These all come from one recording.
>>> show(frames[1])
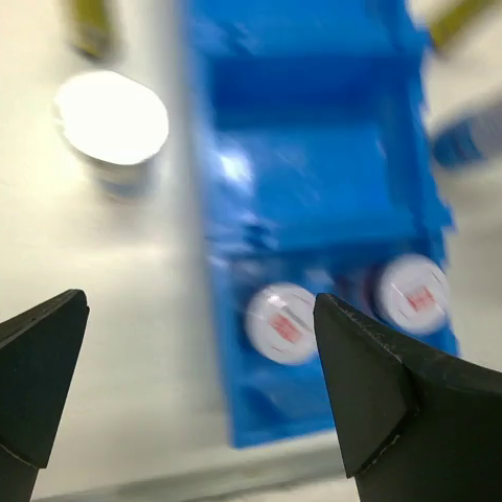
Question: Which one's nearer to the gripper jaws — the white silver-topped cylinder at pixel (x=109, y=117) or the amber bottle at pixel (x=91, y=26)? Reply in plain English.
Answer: The closer one is the white silver-topped cylinder.

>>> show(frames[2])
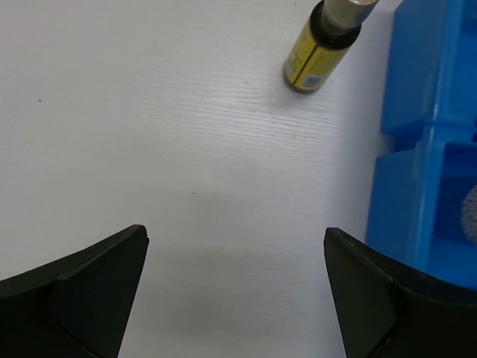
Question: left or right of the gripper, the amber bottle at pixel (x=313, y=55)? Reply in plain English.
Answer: Hmm, right.

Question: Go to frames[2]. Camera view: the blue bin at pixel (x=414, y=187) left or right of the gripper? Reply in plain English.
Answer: Hmm, right.

